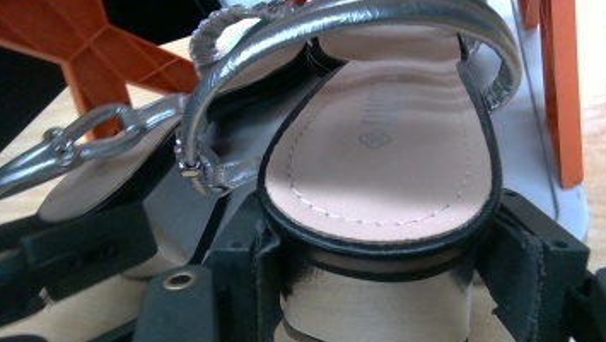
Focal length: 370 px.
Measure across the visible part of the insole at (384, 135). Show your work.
Real size: about 4.9 cm
Opposite edges: (282, 135), (483, 135)
Size in the image = 483 - 282 = 201 px
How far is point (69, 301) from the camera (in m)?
0.209
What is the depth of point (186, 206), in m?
0.166
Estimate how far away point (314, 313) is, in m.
0.083
